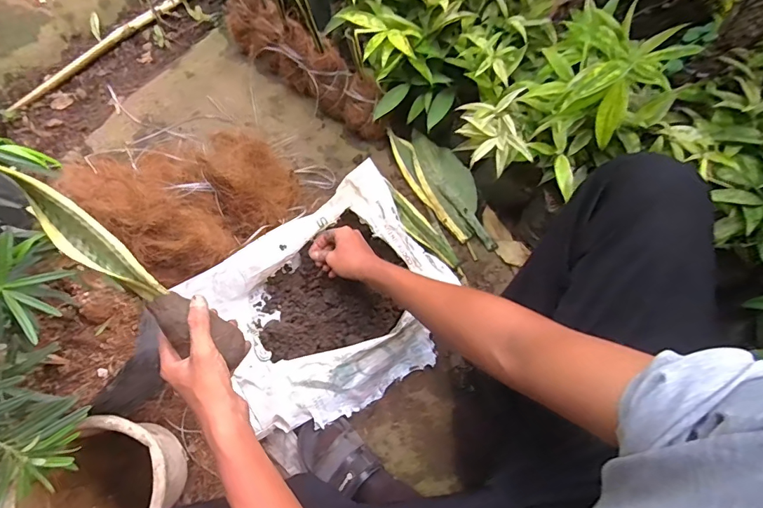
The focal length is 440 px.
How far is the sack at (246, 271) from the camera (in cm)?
74.9
